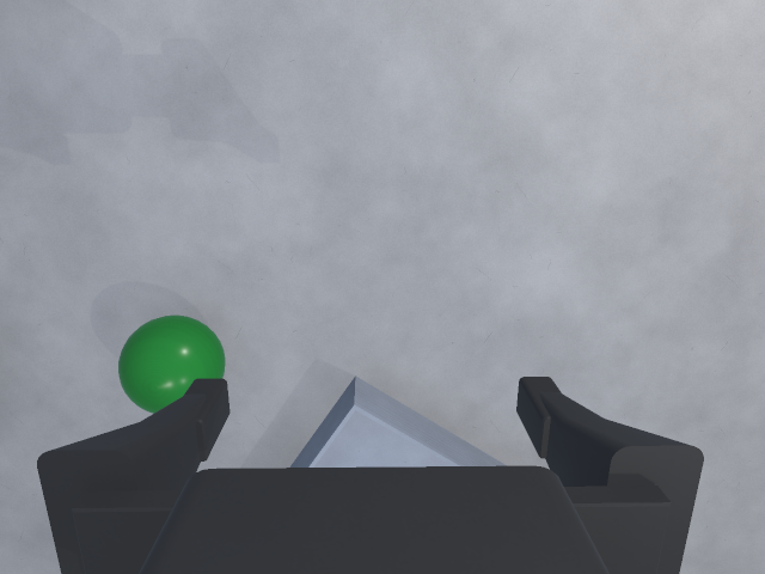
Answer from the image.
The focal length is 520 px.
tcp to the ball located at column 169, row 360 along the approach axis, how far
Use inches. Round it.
4 inches or so.

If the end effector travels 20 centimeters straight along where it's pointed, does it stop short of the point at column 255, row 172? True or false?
False

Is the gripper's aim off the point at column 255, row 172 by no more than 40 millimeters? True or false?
False

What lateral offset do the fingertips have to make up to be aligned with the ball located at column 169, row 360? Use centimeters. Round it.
I'd say 11 centimeters left.

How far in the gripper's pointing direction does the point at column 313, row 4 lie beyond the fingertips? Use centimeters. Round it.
Estimated 16 centimeters.

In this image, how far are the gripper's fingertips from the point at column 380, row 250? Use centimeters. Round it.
The point at column 380, row 250 is 16 centimeters away.

